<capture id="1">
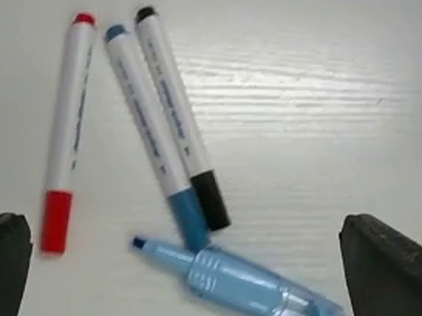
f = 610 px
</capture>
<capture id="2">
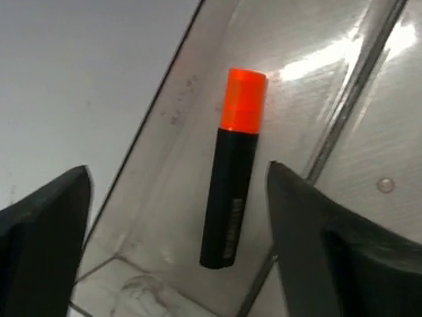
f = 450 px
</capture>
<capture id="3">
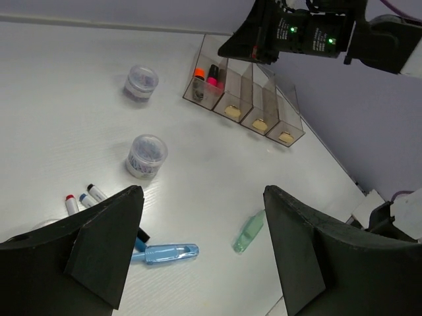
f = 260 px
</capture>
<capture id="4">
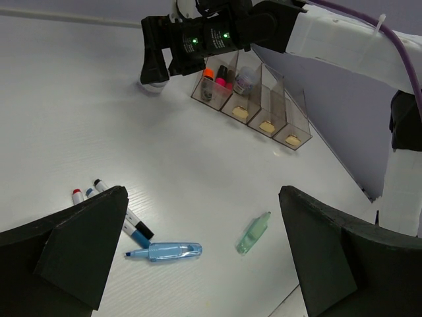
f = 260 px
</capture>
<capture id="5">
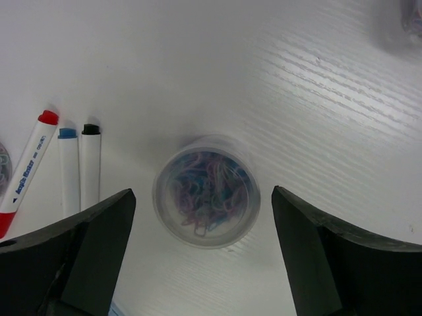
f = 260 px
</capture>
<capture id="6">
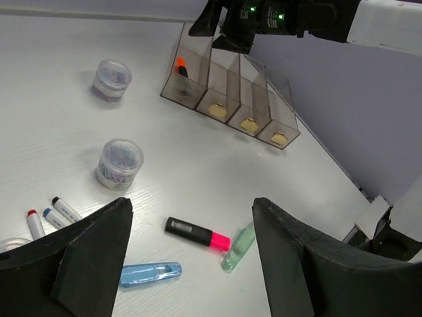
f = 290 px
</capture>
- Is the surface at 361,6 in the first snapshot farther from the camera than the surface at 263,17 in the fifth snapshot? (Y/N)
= Y
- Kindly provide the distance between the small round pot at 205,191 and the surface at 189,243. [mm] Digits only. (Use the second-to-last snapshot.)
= 31
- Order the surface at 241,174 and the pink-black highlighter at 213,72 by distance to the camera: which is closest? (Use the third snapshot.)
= surface at 241,174
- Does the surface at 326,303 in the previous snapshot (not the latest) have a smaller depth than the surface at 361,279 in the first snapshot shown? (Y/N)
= Y
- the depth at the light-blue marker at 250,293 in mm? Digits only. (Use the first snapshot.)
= 302
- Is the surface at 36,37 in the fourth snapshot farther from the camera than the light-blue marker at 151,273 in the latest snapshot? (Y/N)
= Y
